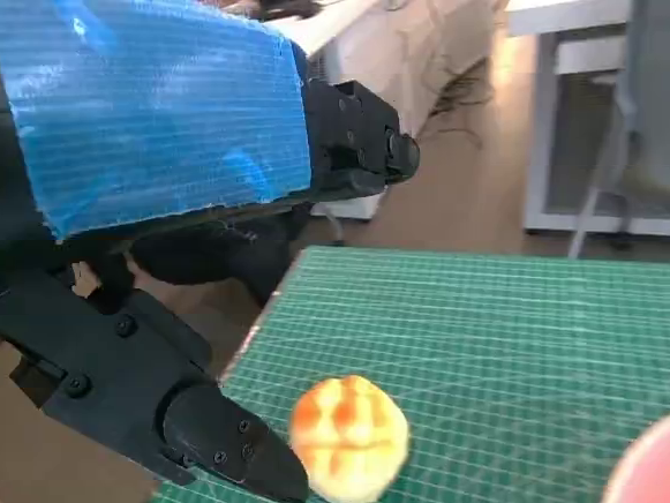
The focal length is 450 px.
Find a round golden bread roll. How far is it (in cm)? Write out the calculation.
Pixel: (349, 438)
Endpoints: (323, 380), (380, 497)
Size in pixels = √((380 − 323)² + (497 − 380)²) = 130 px
Actual size ≈ 7.7 cm
Depth = focal length × actual size ÷ size in pixels = 450 × 7.7 ÷ 130 = 26.7 cm
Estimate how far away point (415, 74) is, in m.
2.030
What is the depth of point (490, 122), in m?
2.197
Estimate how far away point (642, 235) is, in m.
1.337
